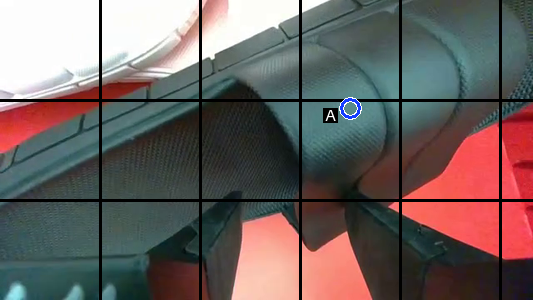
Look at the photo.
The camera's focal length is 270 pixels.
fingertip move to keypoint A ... Right 1.5 cm, up 4.0 cm, back 1.4 cm.
